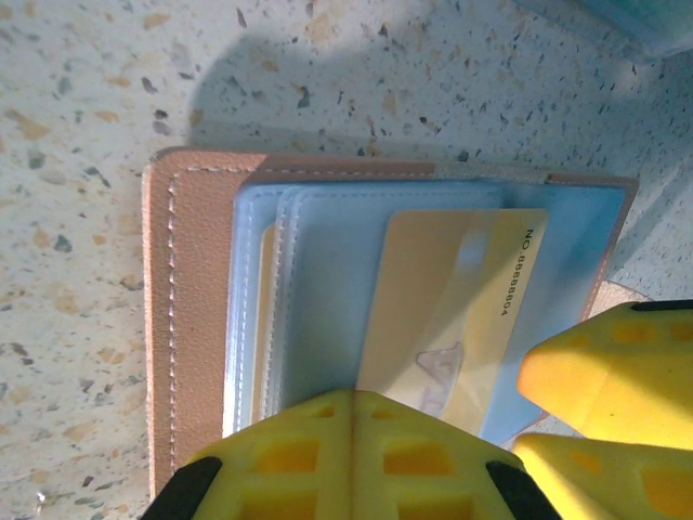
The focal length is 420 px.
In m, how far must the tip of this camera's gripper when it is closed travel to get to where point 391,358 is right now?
0.015

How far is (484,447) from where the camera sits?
0.067 m

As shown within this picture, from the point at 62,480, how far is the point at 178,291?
1.62 inches

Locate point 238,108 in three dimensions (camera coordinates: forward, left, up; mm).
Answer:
(68, 17, 24)

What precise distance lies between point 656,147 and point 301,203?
16.2 cm

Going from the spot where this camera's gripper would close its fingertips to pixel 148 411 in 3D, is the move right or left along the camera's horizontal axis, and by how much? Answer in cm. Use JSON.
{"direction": "left", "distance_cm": 3.7}

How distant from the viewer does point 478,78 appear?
0.095 metres

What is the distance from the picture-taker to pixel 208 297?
71 mm

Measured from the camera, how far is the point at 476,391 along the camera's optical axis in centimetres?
12.6

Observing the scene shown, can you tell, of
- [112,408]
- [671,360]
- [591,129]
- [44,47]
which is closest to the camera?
[44,47]

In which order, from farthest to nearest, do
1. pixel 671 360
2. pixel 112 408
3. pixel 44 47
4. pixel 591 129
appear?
pixel 591 129 → pixel 671 360 → pixel 112 408 → pixel 44 47

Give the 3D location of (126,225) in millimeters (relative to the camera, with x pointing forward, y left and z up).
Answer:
(65, 34, 5)

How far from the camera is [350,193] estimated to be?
0.075 m

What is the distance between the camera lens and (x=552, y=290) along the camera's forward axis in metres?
0.133

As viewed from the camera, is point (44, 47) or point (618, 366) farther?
point (618, 366)

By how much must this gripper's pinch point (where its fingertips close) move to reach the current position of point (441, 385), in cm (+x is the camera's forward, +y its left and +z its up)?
(2.0, -2.4, 0.0)

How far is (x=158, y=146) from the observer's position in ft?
0.207

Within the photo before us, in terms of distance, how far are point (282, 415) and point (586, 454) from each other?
0.198 feet

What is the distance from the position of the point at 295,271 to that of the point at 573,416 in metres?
0.094

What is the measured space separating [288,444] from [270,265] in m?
0.030

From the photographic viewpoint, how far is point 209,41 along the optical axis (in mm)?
62

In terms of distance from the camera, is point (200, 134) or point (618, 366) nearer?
point (200, 134)

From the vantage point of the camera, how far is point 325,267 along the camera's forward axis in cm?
7.8

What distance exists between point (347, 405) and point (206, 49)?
0.216ft

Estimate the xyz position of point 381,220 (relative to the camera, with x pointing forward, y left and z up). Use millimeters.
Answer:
(81, -7, 7)

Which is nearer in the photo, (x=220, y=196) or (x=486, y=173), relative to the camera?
(x=220, y=196)

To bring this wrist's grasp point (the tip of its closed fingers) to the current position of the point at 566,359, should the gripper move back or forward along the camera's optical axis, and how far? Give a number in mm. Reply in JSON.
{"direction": "forward", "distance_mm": 19}
